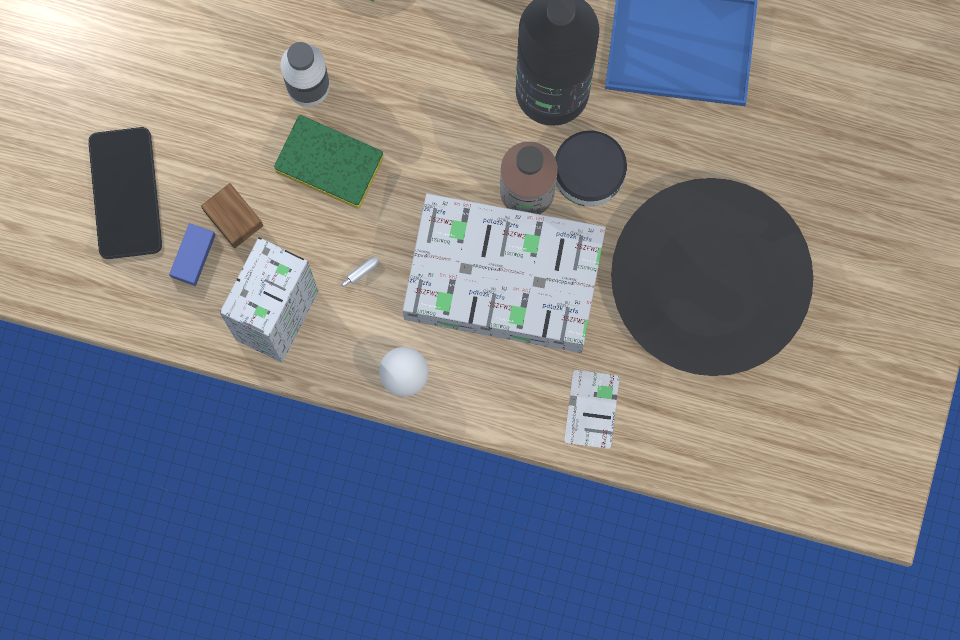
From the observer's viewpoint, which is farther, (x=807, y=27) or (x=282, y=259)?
(x=807, y=27)

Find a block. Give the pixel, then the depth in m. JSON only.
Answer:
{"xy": [192, 254], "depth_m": 2.725}

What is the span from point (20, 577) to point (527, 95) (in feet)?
3.688

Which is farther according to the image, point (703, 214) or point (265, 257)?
point (703, 214)

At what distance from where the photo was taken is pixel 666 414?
106.68 inches

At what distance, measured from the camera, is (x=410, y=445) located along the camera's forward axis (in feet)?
10.982

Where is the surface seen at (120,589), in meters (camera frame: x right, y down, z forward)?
(-0.507, 0.380, 3.310)

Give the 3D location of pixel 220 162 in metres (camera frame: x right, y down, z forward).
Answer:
(-0.306, -0.185, 2.765)

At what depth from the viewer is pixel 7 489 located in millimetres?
3336

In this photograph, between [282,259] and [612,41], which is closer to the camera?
[282,259]

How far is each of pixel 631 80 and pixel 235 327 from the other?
1.847ft

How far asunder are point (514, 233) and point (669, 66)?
0.949ft

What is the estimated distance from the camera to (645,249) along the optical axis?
273.5 cm

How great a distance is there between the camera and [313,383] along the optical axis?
2.716 meters

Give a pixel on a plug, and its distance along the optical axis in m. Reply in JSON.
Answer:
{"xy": [361, 271], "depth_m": 2.729}

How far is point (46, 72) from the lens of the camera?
2.785 metres

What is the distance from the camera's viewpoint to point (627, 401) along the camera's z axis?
271.2cm

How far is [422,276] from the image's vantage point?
8.790 feet

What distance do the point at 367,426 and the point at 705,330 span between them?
0.770 m
